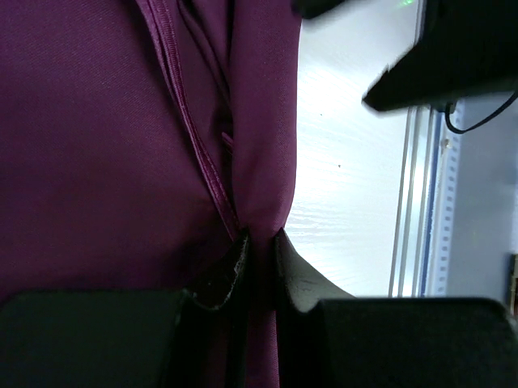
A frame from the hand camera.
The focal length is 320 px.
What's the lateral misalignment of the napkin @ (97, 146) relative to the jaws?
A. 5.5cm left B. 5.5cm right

A.

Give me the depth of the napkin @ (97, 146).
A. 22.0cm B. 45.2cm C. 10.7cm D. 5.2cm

C.

